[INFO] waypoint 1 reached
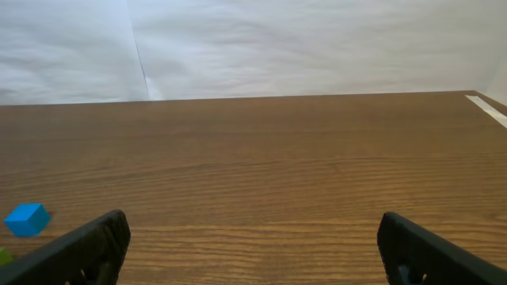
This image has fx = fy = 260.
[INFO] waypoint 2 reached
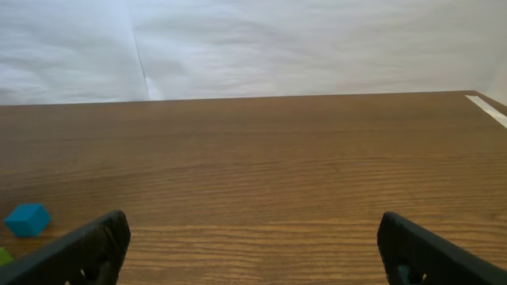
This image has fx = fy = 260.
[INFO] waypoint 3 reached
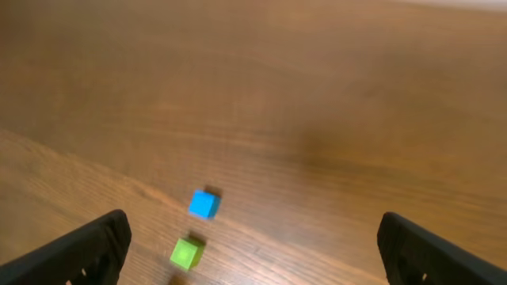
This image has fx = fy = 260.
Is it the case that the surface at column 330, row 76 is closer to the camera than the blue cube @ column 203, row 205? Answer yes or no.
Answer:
no
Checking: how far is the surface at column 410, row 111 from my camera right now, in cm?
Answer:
I'd estimate 33.0 cm.
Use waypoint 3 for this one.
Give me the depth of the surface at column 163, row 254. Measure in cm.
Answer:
The surface at column 163, row 254 sits about 33.1 cm away.
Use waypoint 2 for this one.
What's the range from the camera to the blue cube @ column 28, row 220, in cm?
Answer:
Maybe 29.8 cm.
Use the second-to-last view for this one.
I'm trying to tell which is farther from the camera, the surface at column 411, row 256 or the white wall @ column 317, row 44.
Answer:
Farther: the white wall @ column 317, row 44
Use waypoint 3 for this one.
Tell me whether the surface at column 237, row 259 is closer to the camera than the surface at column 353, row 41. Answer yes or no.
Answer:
yes
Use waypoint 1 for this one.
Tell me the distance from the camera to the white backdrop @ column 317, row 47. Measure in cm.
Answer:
About 58.7 cm from the camera.
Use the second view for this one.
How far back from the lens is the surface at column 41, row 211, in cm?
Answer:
I'd say 31.7 cm.
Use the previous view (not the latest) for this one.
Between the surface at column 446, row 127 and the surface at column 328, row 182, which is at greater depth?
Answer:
The surface at column 446, row 127 is further away.
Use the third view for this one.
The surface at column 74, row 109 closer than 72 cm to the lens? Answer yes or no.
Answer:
yes
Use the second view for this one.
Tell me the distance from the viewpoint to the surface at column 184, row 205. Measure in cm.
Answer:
I'd estimate 34.7 cm.
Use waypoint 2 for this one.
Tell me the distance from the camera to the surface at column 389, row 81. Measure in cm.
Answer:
Roughly 63.6 cm from the viewpoint.
